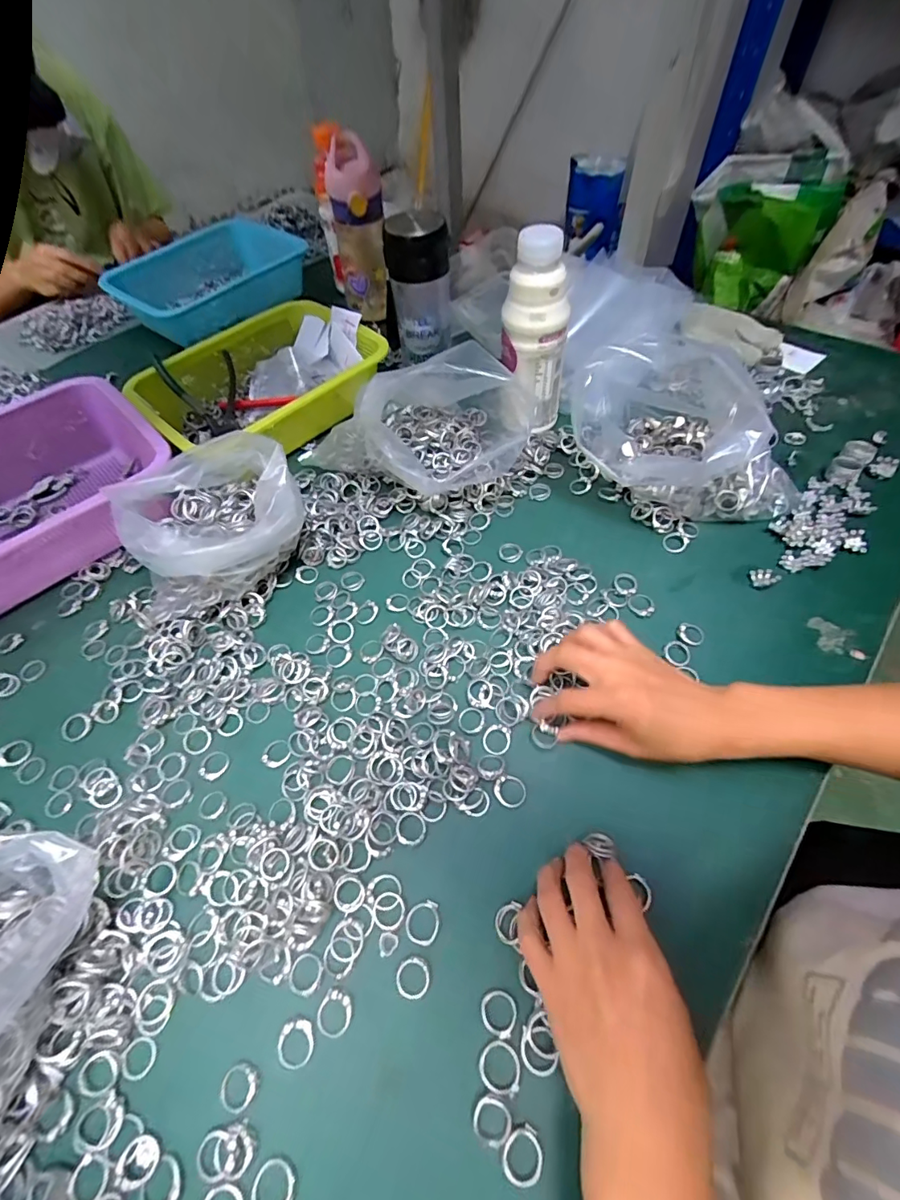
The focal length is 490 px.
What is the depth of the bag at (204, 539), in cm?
44.3
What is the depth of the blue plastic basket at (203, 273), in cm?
74.7
